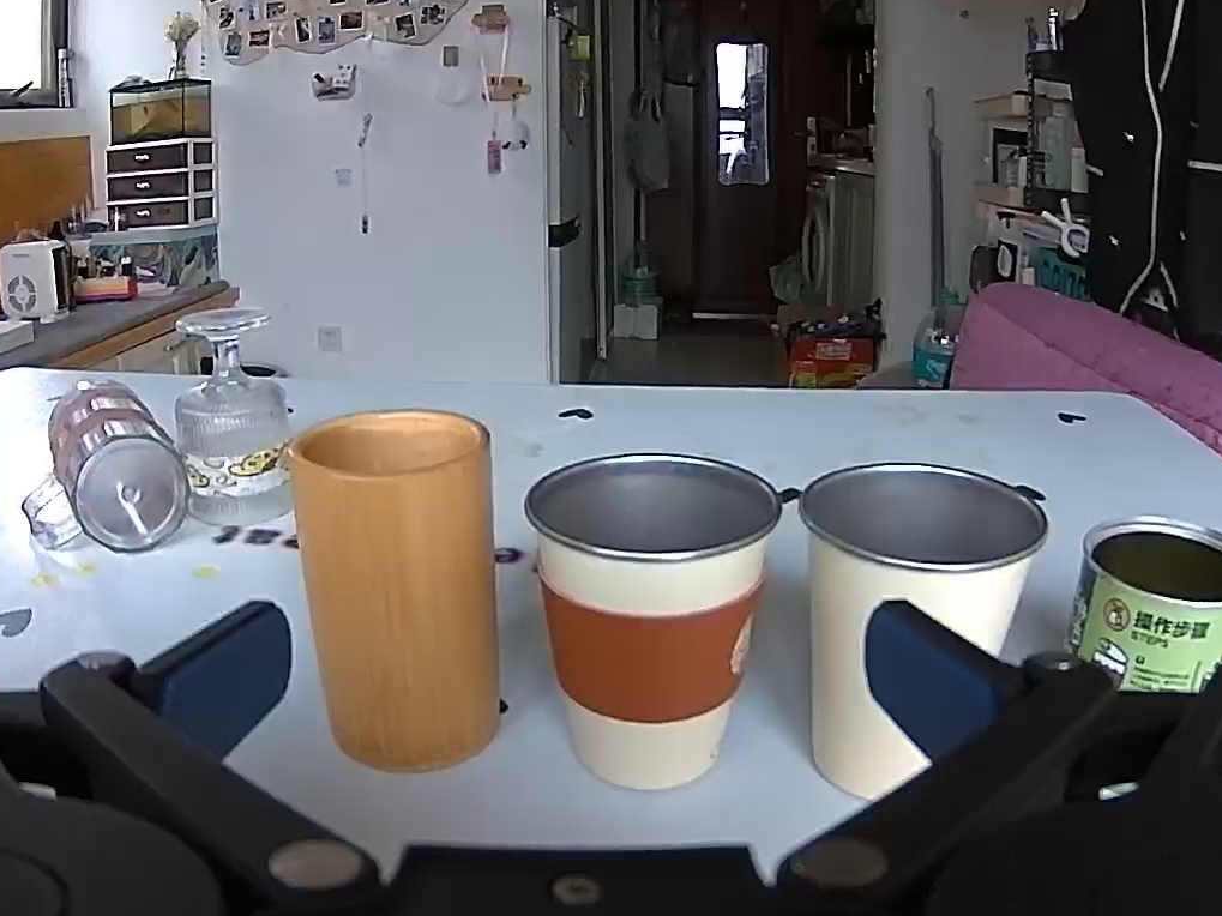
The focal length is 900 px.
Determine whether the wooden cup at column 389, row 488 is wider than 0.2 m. No
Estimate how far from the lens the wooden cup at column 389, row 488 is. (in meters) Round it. 0.27 m
